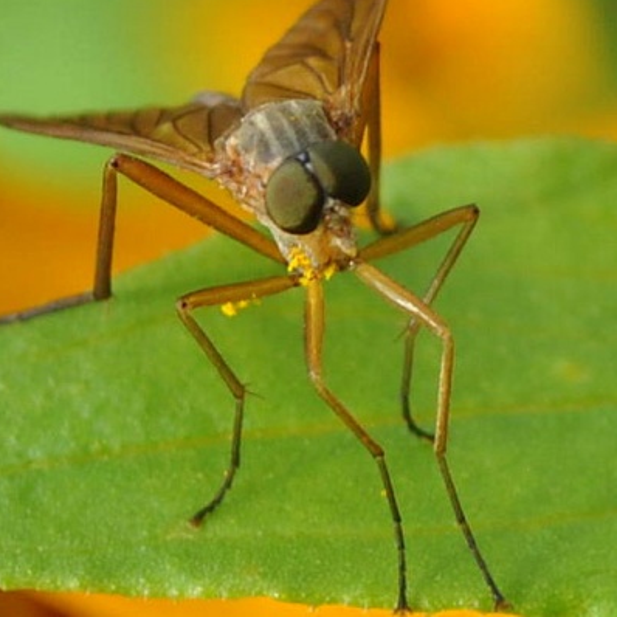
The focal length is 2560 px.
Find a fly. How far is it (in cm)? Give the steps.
Pixel: (290, 199)
Edges: (248, 78), (499, 608)
Size in the image = sqrt((499 - 248)**2 + (608 - 78)**2) = 586 px
True size ~ 1.3 cm
Depth = focal length * true size / size in the image = 2560 * 1.3 / 586 = 5.7 cm
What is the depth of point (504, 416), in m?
0.054
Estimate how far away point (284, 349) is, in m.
0.055
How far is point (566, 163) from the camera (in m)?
0.059
